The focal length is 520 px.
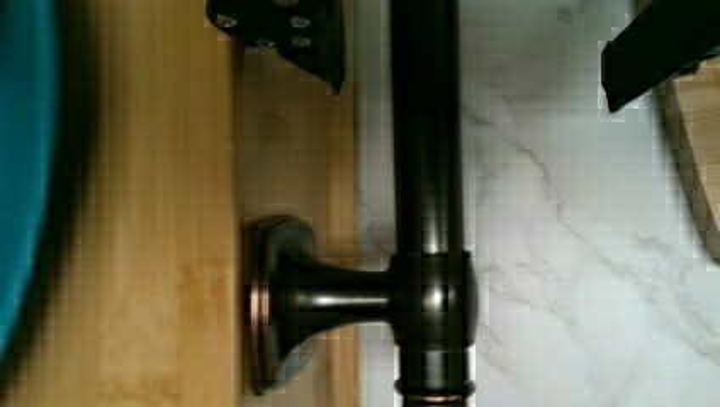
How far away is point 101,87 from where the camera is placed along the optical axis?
129mm

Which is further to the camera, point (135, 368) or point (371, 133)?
point (371, 133)

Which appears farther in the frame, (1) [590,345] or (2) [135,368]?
(1) [590,345]

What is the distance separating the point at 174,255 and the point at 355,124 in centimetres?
13.8

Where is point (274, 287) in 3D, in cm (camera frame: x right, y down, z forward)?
(-2.6, 2.5, 14.3)

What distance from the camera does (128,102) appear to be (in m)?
0.13

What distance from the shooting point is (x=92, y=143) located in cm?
12.9

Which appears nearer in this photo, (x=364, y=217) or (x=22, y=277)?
(x=22, y=277)

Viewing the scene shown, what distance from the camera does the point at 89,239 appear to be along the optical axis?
12.9 centimetres

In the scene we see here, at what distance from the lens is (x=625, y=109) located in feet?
0.74

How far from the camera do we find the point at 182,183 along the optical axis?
0.12 m

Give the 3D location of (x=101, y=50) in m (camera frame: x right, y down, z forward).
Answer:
(-0.065, -0.036, 0.129)

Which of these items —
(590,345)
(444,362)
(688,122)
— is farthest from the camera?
(590,345)

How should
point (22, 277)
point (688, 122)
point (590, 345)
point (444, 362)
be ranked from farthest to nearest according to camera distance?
point (590, 345), point (688, 122), point (444, 362), point (22, 277)

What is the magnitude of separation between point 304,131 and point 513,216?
0.338 feet

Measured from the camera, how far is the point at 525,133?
0.23 meters

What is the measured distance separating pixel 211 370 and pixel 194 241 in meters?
0.03

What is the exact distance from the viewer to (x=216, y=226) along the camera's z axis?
0.12m

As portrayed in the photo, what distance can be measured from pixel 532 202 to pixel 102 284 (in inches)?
6.86

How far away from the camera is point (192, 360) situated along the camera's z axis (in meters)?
0.12

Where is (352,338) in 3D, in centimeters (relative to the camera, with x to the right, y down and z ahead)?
(-0.7, 6.3, 23.6)

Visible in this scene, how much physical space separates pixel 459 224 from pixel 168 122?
0.08m

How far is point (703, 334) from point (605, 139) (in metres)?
0.09
